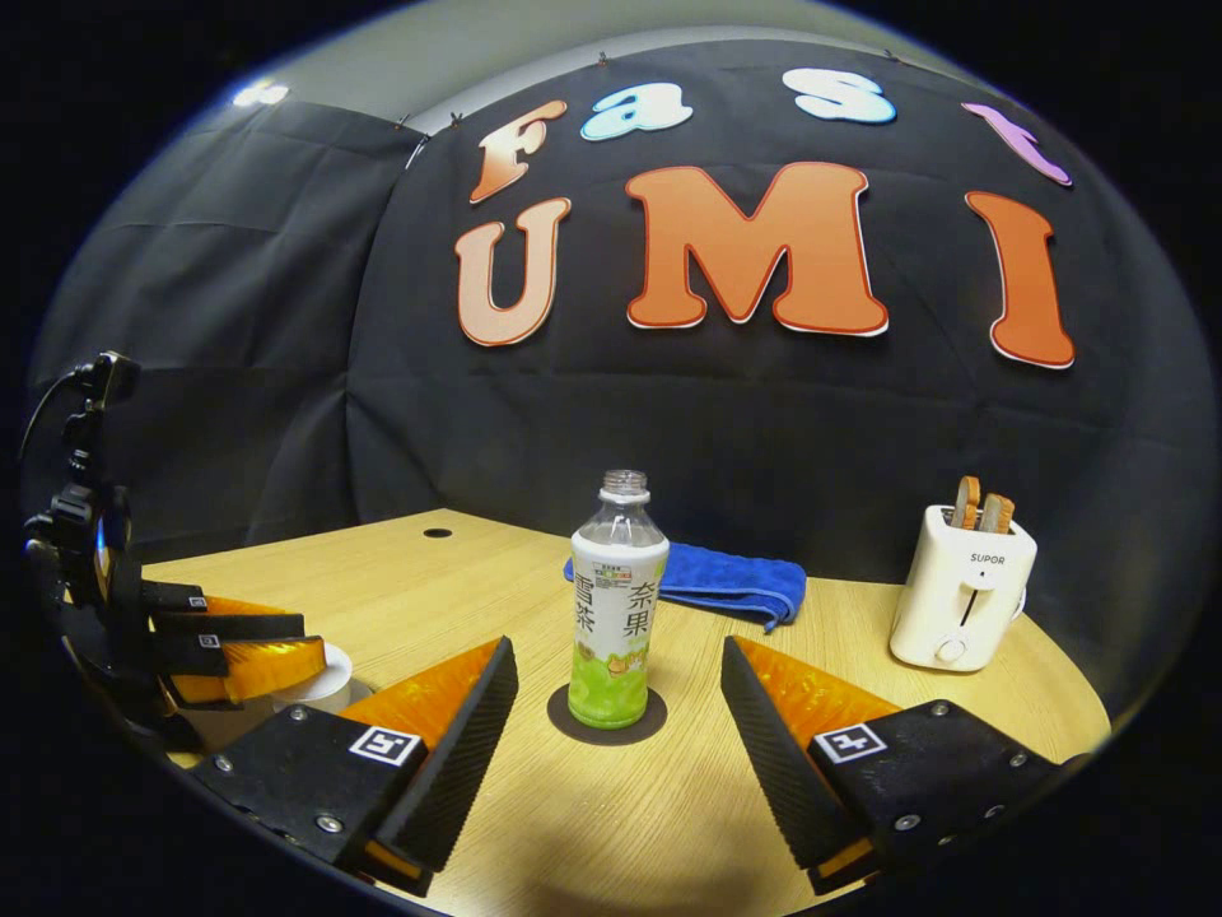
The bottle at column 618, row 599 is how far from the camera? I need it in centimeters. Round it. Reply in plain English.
The range from the camera to the bottle at column 618, row 599 is 21 cm.

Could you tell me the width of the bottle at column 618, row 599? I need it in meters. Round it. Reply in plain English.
The breadth of the bottle at column 618, row 599 is about 0.05 m.

